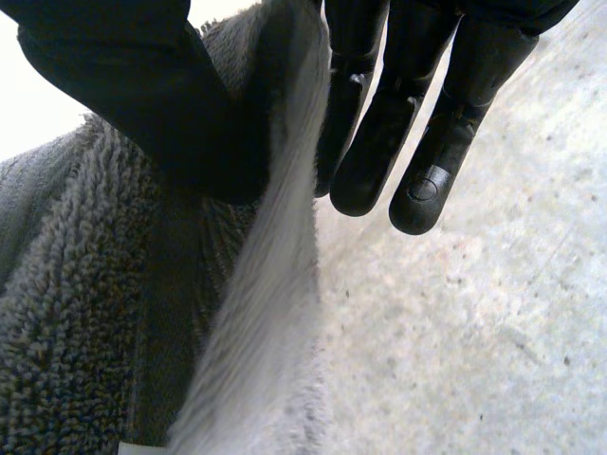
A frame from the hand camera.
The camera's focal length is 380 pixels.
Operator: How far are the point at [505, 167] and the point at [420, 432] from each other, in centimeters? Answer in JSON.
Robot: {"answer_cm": 46.6}
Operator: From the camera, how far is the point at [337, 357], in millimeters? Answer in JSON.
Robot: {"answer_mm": 602}
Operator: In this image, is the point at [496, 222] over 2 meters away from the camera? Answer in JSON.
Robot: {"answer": false}
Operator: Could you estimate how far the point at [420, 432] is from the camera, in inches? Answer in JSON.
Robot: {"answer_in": 21.5}
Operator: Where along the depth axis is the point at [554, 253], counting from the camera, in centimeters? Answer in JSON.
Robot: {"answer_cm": 59.7}
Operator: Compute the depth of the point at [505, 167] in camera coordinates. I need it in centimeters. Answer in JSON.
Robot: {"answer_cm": 66.4}
